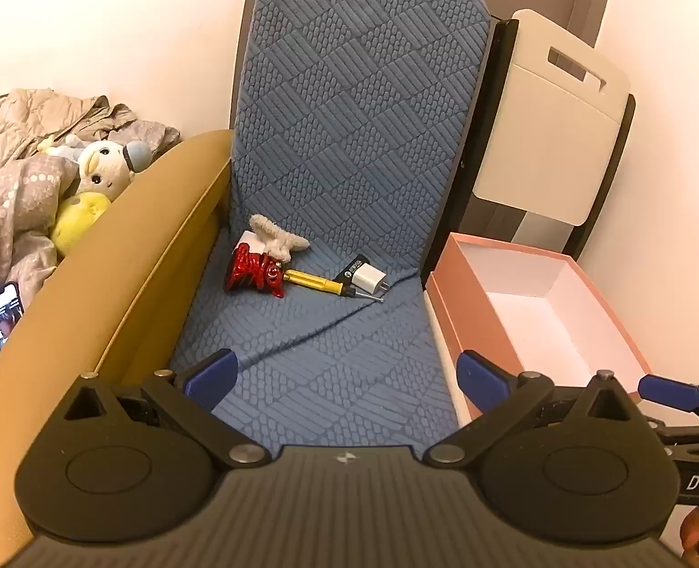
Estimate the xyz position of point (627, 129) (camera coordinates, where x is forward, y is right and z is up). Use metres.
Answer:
(0.485, 0.591, 0.326)

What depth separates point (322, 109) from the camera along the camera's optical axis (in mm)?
494

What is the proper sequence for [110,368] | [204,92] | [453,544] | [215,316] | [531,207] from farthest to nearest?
1. [204,92]
2. [531,207]
3. [215,316]
4. [110,368]
5. [453,544]

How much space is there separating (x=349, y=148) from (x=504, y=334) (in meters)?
0.37

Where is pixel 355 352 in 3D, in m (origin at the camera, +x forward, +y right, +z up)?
(0.490, 0.008, -0.100)

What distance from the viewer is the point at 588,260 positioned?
0.69 meters

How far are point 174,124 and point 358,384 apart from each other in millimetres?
910

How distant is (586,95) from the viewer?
45.3cm

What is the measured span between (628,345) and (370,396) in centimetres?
42.8

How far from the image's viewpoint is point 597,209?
1.939ft

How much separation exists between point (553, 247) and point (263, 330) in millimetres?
718

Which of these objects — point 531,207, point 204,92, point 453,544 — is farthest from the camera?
point 204,92

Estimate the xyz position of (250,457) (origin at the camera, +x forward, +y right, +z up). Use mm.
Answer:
(60, -20, -35)

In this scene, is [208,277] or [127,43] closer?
[208,277]

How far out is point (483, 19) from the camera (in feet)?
1.30

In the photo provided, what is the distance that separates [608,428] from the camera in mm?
57

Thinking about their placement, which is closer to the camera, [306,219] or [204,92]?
[306,219]

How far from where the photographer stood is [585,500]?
0.04 meters

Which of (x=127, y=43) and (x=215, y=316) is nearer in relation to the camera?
(x=215, y=316)

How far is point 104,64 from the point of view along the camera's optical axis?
0.68 metres

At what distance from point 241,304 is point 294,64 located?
387mm

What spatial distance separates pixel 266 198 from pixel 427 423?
0.44 metres

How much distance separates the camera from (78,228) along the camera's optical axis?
0.42 m
